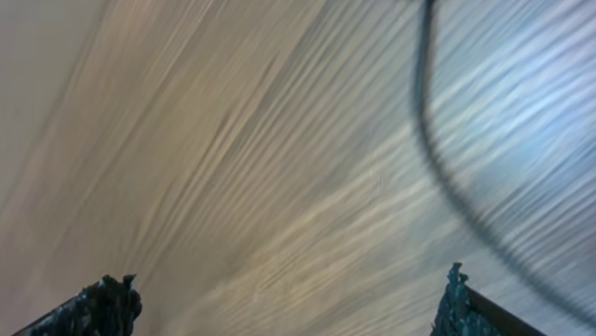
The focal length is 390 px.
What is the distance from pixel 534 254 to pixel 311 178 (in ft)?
0.512

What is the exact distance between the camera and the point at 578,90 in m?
0.209

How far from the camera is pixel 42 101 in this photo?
54.9 cm

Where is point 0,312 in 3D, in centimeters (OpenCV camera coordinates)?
(-55.9, 27.1, 71.4)

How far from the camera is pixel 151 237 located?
0.432m

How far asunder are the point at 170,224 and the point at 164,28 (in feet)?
0.691

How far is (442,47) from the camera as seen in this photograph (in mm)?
248

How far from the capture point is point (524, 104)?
224 mm

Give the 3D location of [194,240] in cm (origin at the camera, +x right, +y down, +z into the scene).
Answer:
(-10.5, 7.3, 39.1)

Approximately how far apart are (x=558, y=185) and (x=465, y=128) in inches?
2.32

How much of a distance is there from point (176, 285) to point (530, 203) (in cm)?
33.7

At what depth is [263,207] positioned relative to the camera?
1.106ft

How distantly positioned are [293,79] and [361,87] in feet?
0.204

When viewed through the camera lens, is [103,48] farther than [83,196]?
No

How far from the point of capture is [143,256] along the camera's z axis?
1.446 ft

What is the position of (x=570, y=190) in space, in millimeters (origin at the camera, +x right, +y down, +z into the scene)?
(149, 12, 214)

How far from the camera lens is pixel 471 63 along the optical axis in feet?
0.784

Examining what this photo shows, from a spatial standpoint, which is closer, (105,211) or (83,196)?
(105,211)

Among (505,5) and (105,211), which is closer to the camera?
(505,5)

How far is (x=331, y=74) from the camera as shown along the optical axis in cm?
29.5

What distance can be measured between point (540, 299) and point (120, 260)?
43.5cm

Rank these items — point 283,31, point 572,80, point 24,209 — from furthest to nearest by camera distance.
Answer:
point 24,209, point 283,31, point 572,80

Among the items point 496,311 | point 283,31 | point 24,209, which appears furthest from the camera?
point 24,209
